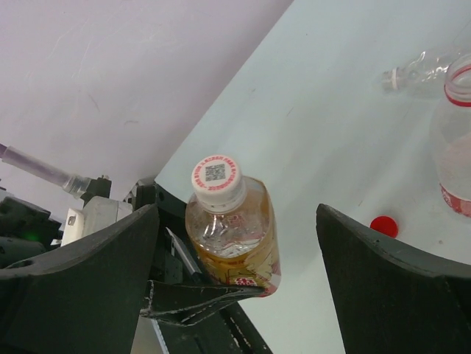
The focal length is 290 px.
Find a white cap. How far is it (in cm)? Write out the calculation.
Pixel: (218, 182)
Opposite edges: (209, 156), (227, 211)
Span in the image = √((227 − 209)² + (211 − 156)²) = 58 px
Real span ≈ 3.5 cm
Depth = focal length × real span ÷ span in the image = 290 × 3.5 ÷ 58 = 17.5 cm
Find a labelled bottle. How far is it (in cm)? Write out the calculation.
Pixel: (229, 217)
Opposite edges: (187, 231), (275, 221)
Span in the image = √((275 − 187)² + (231 − 221)²) = 89 px
Real span ≈ 6.2 cm
Depth = focal length × real span ÷ span in the image = 290 × 6.2 ÷ 89 = 20.2 cm
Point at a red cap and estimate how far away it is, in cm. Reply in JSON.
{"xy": [383, 224], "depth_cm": 36.9}
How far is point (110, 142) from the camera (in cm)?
70.6
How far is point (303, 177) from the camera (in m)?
0.482
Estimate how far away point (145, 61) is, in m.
0.662
